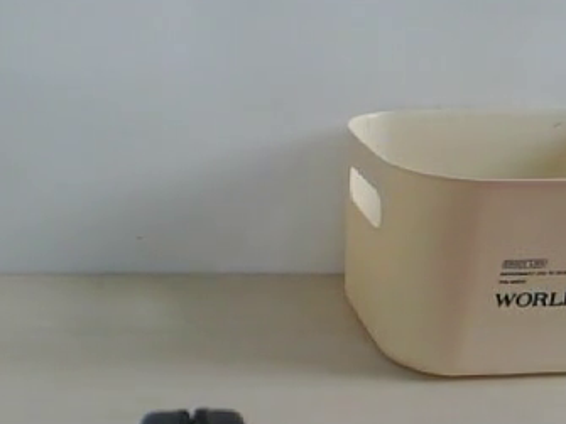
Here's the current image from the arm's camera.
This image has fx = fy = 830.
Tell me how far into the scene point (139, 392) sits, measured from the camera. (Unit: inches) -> 19.4 inches from the camera.
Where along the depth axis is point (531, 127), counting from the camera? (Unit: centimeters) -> Its depth is about 63.5 centimeters.
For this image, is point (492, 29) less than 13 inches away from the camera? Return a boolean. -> false
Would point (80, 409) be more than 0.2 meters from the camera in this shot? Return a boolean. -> true
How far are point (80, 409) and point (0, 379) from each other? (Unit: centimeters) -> Just about 6.3 centimeters.
